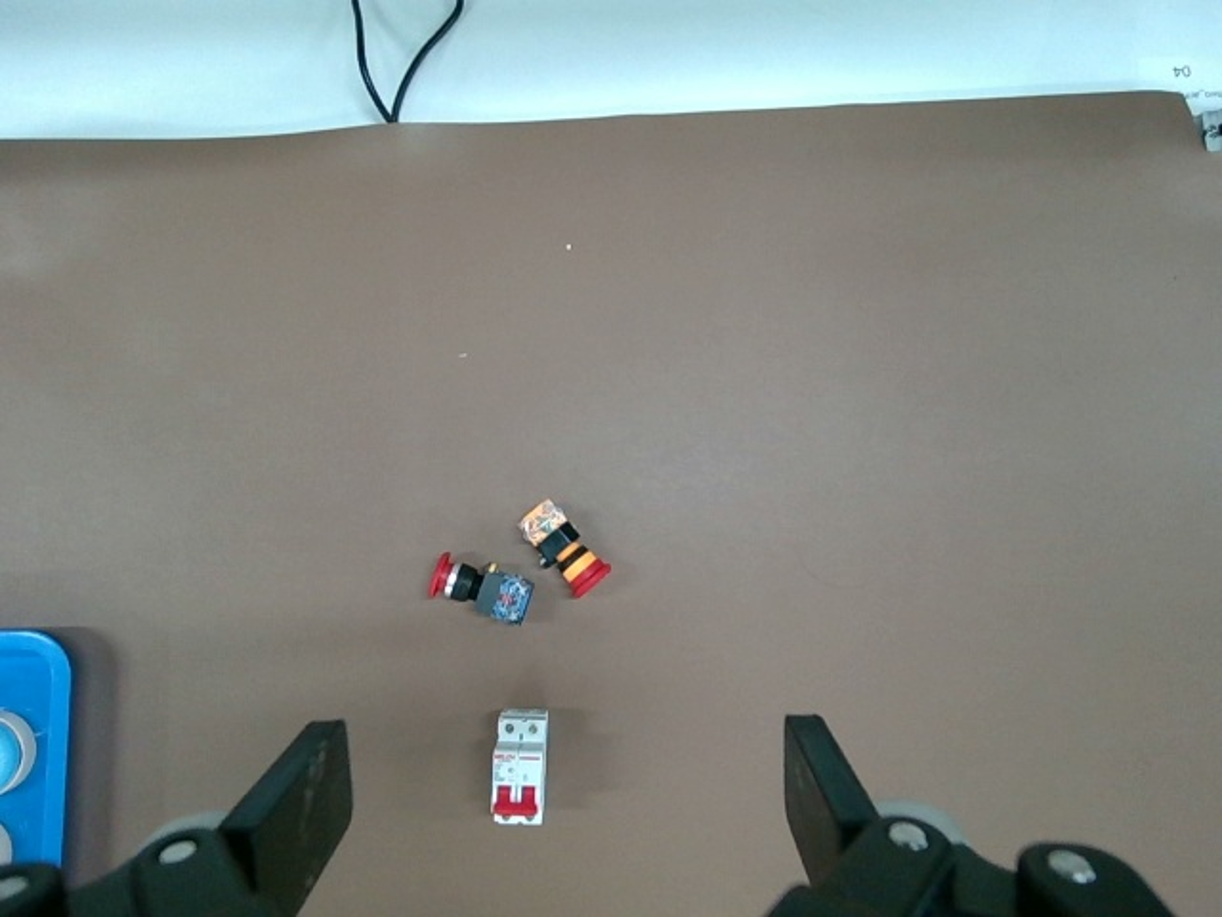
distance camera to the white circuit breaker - 0.529 meters
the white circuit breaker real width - 0.037 meters
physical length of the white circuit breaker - 0.079 meters
